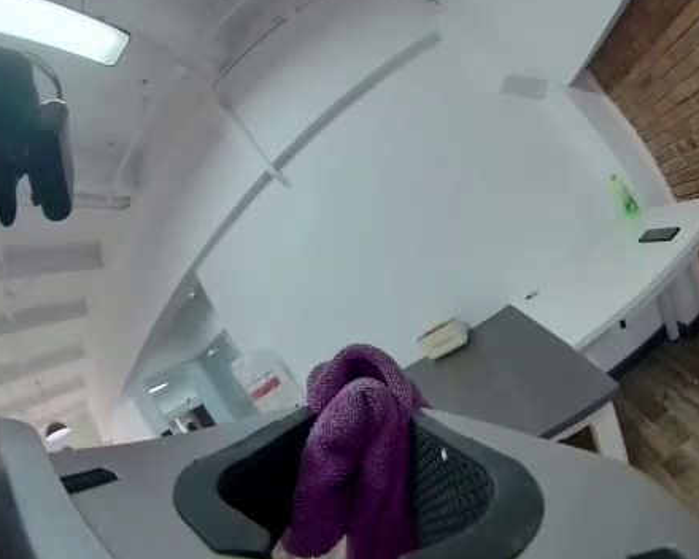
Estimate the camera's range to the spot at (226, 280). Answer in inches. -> Maybe 61.9 in.
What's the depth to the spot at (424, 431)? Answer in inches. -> 3.0 in or so.
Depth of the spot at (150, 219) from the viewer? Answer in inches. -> The depth is 71.4 in.
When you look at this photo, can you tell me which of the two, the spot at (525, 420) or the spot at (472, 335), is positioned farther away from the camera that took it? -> It would be the spot at (472, 335).
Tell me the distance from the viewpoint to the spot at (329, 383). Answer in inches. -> Somewhere near 3.9 in.
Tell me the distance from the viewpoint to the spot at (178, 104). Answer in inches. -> It's about 57.0 in away.
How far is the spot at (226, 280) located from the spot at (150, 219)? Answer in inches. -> Best guess: 44.8 in.
